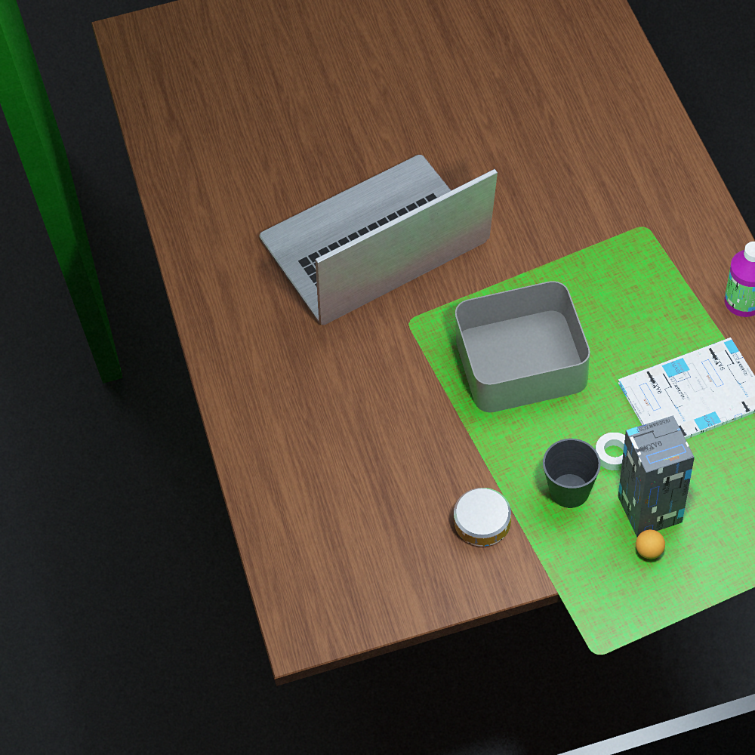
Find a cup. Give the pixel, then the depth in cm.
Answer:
[571, 471], 256.6 cm

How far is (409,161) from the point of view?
2.916m

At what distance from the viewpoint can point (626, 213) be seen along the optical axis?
2.841 metres

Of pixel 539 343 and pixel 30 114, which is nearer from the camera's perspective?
pixel 539 343

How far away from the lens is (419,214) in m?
2.618

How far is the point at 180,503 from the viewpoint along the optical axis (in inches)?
135.30

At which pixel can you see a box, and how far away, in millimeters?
[655, 475], 2364 millimeters

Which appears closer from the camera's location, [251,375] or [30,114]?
[251,375]

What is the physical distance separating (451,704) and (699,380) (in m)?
0.882

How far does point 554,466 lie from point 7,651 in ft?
4.235

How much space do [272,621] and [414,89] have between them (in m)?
1.051

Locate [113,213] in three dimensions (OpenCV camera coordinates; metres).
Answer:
(-0.601, -0.374, 3.860)

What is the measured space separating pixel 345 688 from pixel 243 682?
19.5 centimetres

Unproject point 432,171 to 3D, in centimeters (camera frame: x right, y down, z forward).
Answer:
(9.4, -35.2, 290.0)

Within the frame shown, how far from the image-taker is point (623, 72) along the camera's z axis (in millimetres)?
3013

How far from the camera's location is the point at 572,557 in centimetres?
250.0

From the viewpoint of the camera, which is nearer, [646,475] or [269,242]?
[646,475]

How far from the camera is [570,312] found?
267.7 centimetres

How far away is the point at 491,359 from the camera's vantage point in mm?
2695
